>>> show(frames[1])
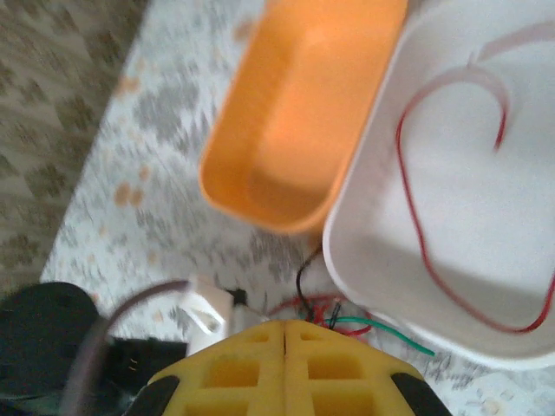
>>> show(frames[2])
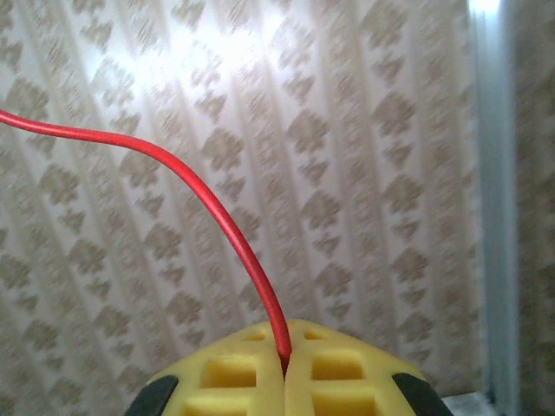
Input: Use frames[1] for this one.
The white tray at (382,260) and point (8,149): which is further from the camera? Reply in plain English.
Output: Point (8,149) sits farther back.
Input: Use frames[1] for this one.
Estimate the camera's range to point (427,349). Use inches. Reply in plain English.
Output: That's 10.2 in.
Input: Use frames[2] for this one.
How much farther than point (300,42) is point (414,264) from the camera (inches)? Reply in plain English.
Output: Close to 4.0 in.
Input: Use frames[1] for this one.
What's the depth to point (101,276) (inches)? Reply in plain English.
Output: The depth is 19.8 in.
